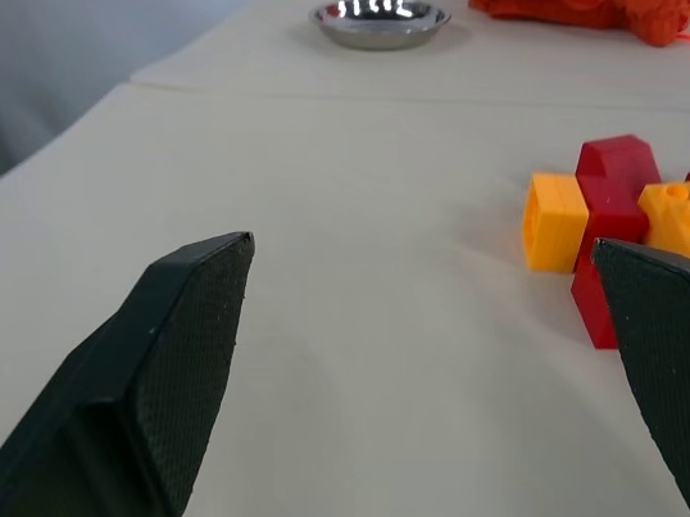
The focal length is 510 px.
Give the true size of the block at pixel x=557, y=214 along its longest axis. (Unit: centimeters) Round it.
I'd guess 4 cm.

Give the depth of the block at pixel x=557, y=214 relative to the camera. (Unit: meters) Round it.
0.20 m.

